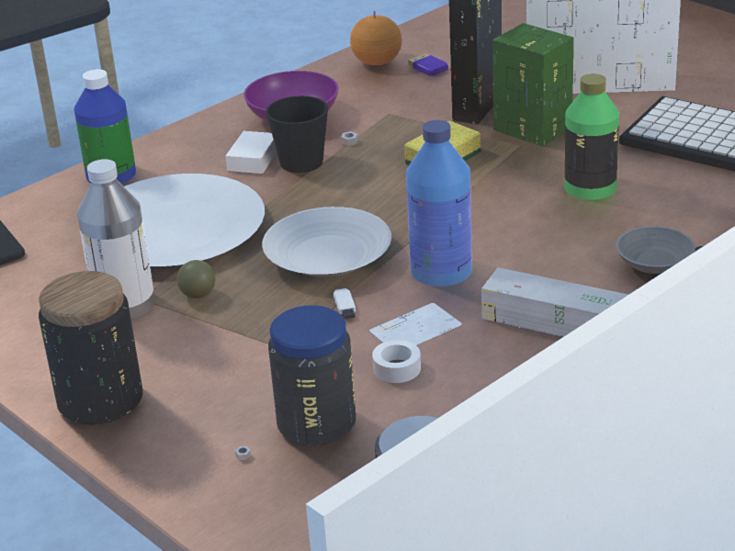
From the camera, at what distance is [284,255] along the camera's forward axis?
1753 mm

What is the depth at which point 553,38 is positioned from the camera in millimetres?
1930

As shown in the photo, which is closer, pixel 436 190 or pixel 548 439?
pixel 548 439

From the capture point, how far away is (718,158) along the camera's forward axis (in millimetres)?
1882

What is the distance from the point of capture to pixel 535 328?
161.2 cm

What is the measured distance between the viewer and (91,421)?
1.51 m

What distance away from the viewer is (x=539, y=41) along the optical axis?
192.3cm

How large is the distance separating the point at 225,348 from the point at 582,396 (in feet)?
1.49

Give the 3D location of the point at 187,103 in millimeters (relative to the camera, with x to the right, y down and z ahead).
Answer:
(-427, -410, 3624)

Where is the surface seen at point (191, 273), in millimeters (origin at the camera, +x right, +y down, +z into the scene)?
(-194, -3, 1677)

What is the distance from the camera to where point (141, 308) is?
1676 millimetres

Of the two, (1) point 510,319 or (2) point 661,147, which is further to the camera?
(2) point 661,147

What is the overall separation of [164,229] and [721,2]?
3.180 ft

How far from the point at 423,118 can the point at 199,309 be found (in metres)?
0.51

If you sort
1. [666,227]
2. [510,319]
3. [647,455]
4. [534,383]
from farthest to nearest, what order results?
[666,227] > [510,319] > [647,455] > [534,383]

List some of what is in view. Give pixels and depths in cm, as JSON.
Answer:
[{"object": "plug", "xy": [428, 64], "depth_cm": 216.5}, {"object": "bottle", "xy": [592, 141], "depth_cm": 179.8}]

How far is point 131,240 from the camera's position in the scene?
163.1 cm

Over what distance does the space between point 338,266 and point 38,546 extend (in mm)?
877
